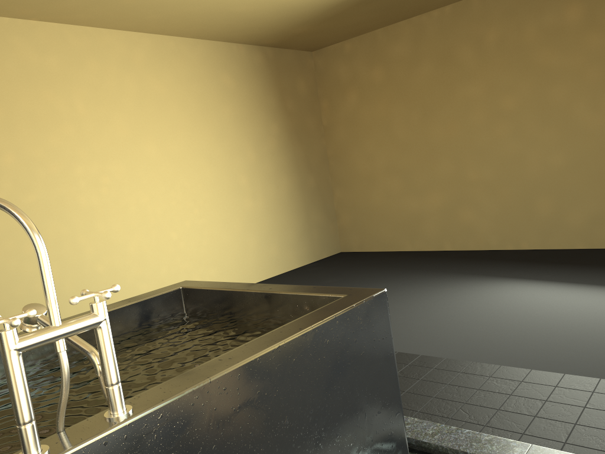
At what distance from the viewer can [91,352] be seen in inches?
40.6

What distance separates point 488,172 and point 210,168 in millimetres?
2943

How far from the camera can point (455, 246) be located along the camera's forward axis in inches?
235

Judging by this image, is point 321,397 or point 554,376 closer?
point 321,397

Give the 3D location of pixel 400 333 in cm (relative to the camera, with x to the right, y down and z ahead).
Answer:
(66, 76, 349)

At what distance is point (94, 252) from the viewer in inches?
176

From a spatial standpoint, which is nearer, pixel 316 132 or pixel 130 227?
pixel 130 227

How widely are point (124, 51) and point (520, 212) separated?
4.21 meters

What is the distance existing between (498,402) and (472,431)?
42 centimetres

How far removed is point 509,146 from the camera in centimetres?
540

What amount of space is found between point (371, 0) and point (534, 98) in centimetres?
187

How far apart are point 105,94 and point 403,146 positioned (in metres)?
3.33

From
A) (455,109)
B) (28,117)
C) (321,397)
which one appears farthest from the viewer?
(455,109)

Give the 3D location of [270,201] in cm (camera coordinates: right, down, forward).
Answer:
(-37, -20, 609)

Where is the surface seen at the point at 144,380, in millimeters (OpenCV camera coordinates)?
(-456, 465, 1512)

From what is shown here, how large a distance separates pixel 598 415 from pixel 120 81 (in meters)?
4.36

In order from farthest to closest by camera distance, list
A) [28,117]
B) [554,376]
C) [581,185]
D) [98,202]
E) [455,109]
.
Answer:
[455,109] → [581,185] → [98,202] → [28,117] → [554,376]

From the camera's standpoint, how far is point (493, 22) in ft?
17.4

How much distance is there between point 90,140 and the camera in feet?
14.7

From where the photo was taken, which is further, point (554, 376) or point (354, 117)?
point (354, 117)

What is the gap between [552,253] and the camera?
16.8 ft

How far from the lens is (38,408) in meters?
1.41

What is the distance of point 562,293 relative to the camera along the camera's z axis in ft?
12.5
